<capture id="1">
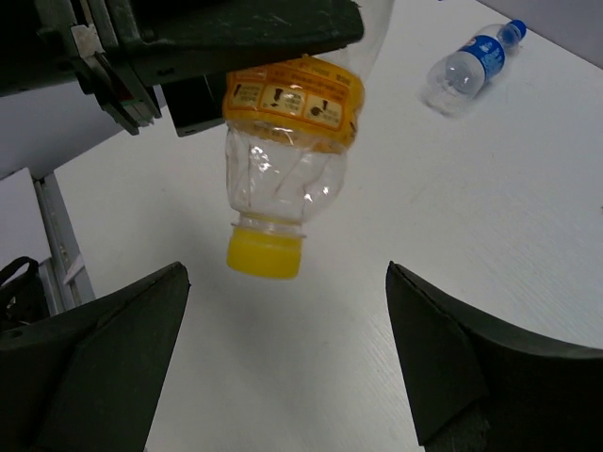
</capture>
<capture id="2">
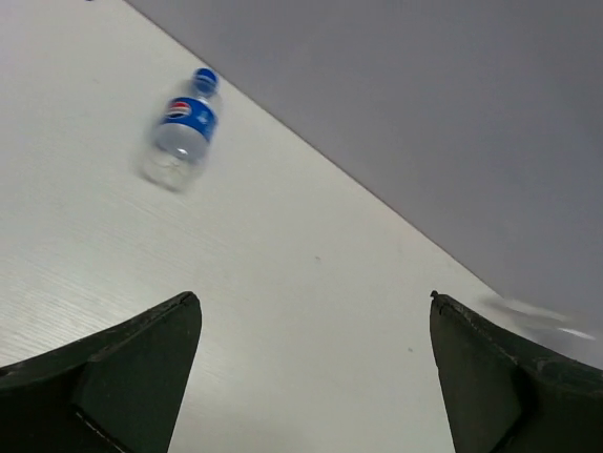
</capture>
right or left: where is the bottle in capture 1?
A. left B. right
B
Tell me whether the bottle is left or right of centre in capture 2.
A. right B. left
B
